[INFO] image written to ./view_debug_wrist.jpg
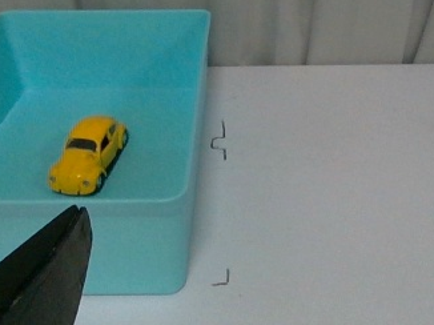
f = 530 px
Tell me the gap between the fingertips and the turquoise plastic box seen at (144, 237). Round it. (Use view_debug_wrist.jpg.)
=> 0.26 m
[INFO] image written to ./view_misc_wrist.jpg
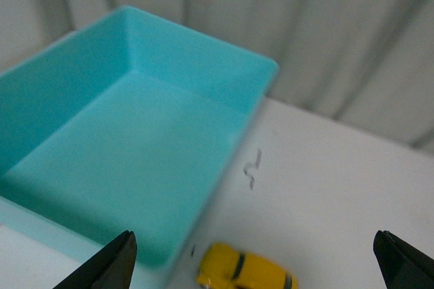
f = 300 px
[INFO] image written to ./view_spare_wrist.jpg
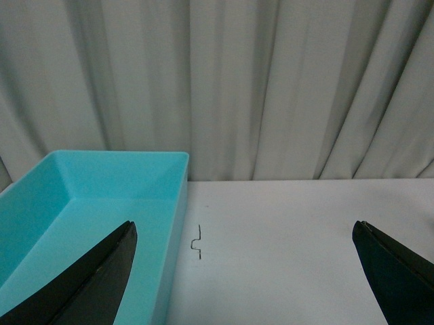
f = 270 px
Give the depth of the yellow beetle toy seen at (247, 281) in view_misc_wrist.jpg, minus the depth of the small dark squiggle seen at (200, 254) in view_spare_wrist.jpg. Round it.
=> -0.13 m
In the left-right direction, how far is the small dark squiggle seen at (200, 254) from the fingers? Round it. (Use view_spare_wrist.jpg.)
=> left by 0.03 m
